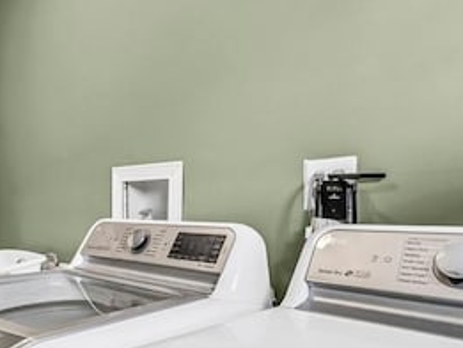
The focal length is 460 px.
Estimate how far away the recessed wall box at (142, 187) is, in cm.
162.4
